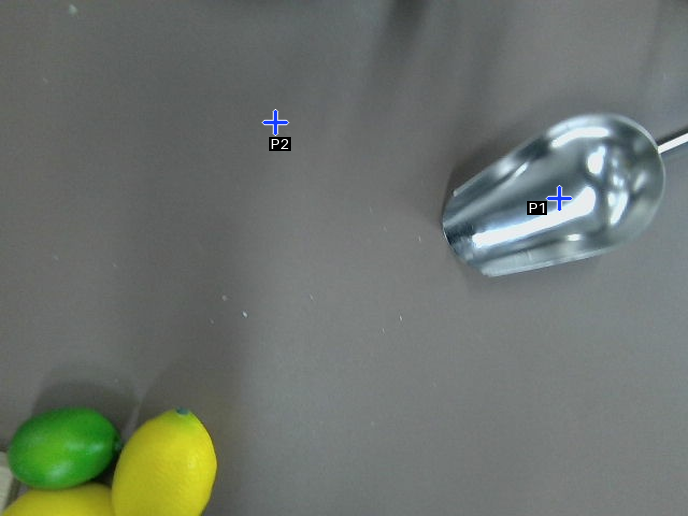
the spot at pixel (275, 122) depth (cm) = 35.8
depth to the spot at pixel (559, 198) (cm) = 35.1
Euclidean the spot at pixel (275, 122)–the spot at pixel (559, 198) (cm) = 21.0
